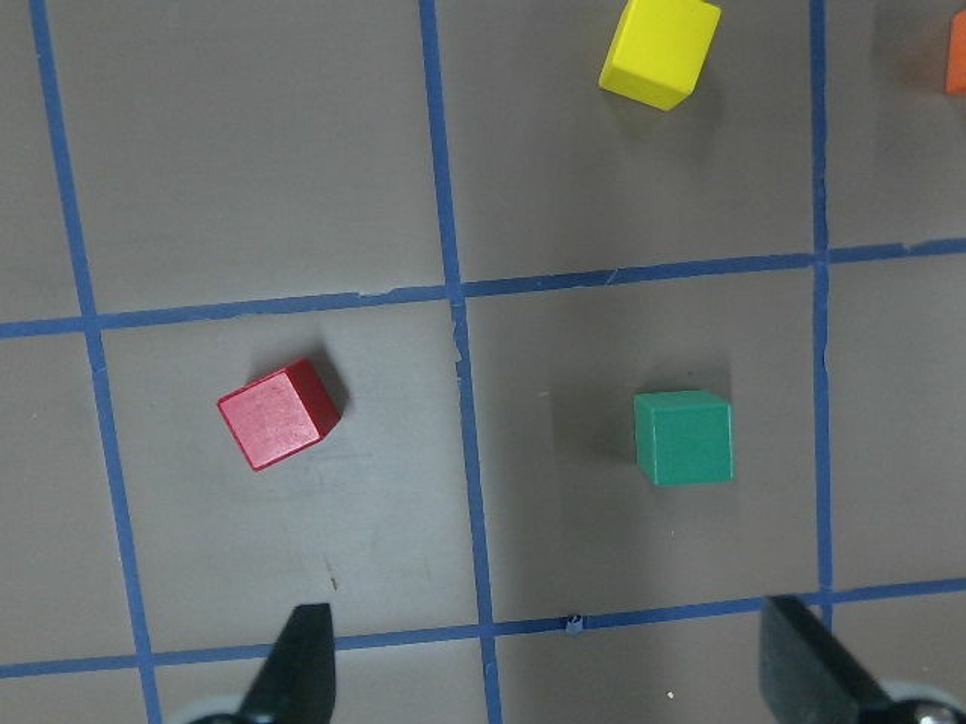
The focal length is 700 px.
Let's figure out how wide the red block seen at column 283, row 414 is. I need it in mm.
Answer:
63
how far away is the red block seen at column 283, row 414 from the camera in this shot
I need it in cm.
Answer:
42.2
